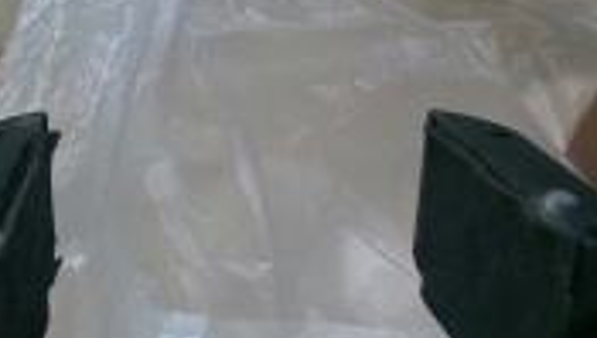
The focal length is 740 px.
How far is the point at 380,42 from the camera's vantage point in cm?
17.4

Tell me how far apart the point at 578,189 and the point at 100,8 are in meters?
0.087

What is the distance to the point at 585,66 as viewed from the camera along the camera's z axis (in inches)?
11.80

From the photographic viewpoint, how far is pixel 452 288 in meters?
0.098

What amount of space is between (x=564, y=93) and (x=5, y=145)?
0.816 feet

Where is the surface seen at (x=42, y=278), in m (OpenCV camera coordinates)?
(-0.033, 0.014, 0.092)

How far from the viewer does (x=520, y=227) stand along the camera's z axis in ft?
0.270

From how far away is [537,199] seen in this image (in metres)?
0.081

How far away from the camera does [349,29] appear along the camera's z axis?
0.171 meters

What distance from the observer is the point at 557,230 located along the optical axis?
7.6 centimetres

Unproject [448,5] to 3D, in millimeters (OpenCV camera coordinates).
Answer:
(63, -70, 326)

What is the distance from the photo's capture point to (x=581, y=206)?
0.080 metres

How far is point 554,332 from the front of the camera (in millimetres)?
78

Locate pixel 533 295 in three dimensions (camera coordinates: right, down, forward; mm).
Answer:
(23, 13, 81)
